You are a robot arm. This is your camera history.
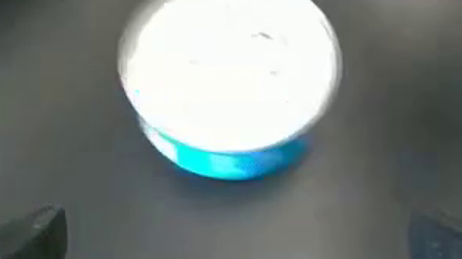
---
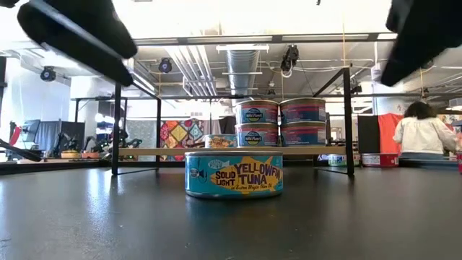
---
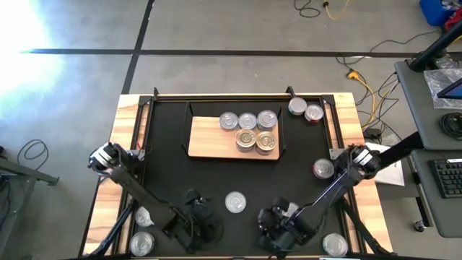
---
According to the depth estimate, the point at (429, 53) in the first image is 24 centimetres from the camera.
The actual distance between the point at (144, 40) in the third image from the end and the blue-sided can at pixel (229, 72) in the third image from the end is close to 4 centimetres.
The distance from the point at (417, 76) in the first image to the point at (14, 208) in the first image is 19 centimetres.
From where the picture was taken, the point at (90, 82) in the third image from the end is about 23 centimetres away.
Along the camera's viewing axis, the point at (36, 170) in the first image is 22 centimetres out.
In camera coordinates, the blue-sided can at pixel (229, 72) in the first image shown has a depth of 20 centimetres.
